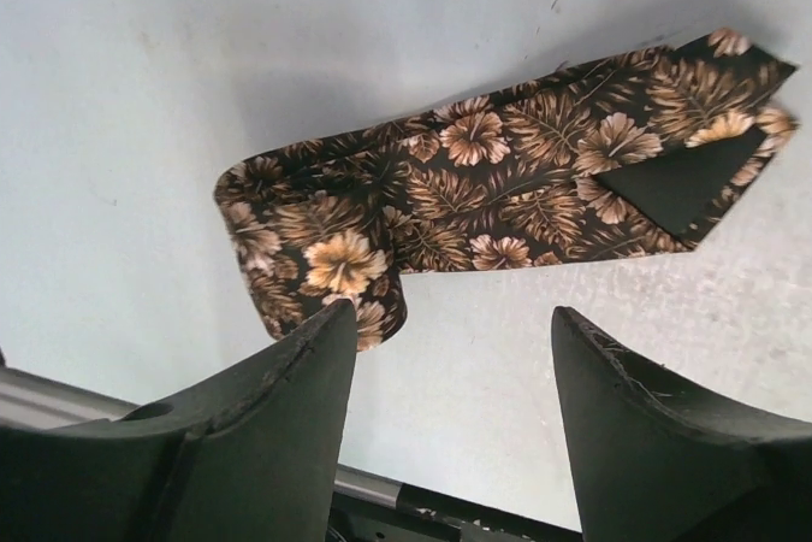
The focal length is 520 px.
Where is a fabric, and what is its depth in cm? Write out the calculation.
Location: (586, 166)
Edge pixels: (242, 271), (787, 115)
Size in the image = √((787 − 242)² + (271 − 115)²) = 567 px
Real size ≈ 19.7 cm
Depth = focal length × real size / size in the image = 520 × 19.7 / 567 = 18.1 cm
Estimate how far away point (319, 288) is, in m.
0.188
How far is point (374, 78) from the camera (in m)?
0.201
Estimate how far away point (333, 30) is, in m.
0.196
